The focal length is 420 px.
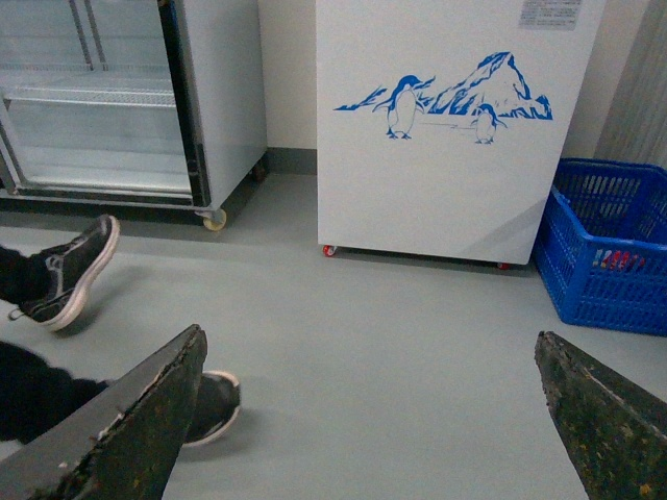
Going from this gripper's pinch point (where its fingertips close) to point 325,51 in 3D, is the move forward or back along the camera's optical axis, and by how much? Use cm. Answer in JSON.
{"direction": "forward", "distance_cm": 69.2}

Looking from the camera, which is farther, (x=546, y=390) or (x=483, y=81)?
(x=483, y=81)

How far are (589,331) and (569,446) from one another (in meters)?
0.876

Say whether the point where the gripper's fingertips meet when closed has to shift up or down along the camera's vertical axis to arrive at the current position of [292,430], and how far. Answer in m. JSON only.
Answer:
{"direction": "down", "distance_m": 0.261}

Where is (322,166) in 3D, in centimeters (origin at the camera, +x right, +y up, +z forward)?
(-2.4, 19.6, 90.9)

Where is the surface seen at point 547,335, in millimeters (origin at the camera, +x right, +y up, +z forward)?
(50, -19, 97)

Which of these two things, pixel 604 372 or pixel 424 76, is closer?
pixel 604 372

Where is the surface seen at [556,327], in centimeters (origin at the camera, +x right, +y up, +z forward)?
(45.6, -14.7, 84.6)

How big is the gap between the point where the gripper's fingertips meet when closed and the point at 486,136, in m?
0.820

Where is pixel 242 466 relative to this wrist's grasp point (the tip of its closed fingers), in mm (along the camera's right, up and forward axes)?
(-146, -295, 521)

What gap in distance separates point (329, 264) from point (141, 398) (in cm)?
93.7

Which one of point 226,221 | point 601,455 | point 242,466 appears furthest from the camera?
point 226,221

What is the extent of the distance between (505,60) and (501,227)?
0.343 m

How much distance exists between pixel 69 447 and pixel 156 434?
1.8 cm

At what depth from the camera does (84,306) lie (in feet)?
2.906

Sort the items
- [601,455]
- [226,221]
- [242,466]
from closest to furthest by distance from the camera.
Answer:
[601,455], [242,466], [226,221]

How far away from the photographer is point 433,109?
81.1cm

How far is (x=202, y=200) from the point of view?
3.302 feet

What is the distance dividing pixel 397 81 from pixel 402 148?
0.131 metres

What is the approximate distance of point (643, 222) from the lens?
0.980m

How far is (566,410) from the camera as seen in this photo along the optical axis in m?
0.087

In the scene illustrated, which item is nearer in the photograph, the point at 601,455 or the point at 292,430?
the point at 601,455

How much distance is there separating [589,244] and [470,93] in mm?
354

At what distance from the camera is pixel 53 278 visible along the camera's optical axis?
2.751 feet

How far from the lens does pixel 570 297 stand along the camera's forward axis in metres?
0.805

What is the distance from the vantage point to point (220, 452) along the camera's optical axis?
633 millimetres

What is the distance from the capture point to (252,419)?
0.676 m
